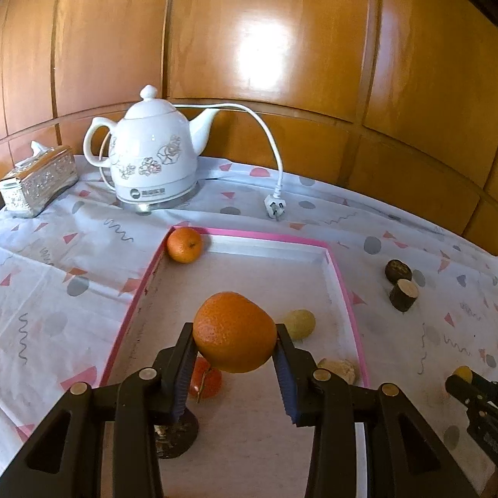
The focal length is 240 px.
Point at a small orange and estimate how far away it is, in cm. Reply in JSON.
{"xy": [184, 244], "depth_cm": 23.9}
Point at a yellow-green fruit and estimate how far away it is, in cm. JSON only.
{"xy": [299, 324], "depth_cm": 18.9}
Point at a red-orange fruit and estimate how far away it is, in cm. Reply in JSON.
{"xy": [207, 382], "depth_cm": 14.9}
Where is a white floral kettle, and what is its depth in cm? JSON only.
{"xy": [151, 153], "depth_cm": 29.3}
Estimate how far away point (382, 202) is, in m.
0.42
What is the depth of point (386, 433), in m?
0.04
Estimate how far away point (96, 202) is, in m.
0.36
